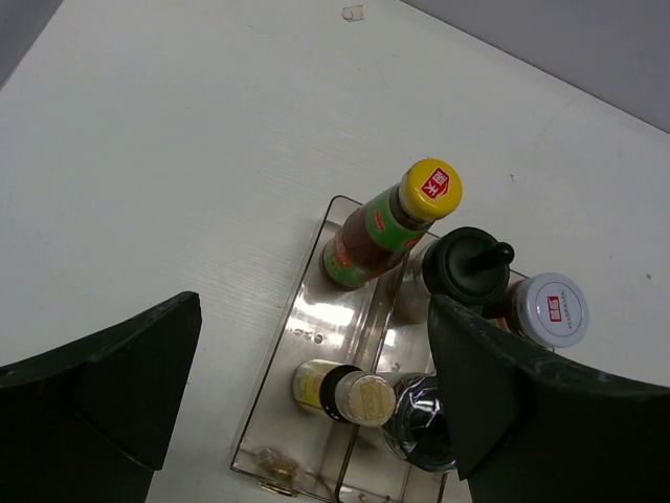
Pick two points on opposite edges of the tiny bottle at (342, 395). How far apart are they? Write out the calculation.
Actual size ≈ 3.4 cm
Edge pixels: (338, 421), (348, 366)
Size in the image = √((348 − 338)² + (421 − 366)²) = 56 px
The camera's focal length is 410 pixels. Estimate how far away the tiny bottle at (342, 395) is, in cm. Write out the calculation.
Depth = focal length × actual size ÷ size in the image = 410 × 3.4 ÷ 56 = 24.9 cm
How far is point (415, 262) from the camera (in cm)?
33.9
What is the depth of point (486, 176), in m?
0.466
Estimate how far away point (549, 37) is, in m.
0.487
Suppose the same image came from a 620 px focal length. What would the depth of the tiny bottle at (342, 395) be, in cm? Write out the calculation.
Depth = focal length × actual size ÷ size in the image = 620 × 3.4 ÷ 56 = 37.6 cm
